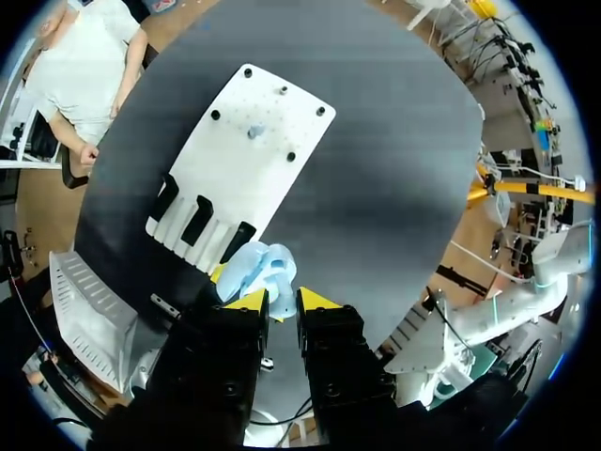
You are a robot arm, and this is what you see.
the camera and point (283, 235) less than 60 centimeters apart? Yes
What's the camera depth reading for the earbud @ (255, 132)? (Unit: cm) 22.9 centimeters
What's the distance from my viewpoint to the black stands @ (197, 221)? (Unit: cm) 23.2 centimeters
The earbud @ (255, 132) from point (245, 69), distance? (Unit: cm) 11.9 centimeters
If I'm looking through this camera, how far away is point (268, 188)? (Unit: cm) 25.7 centimeters
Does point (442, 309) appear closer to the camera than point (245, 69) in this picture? No
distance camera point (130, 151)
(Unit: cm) 23.3 centimeters
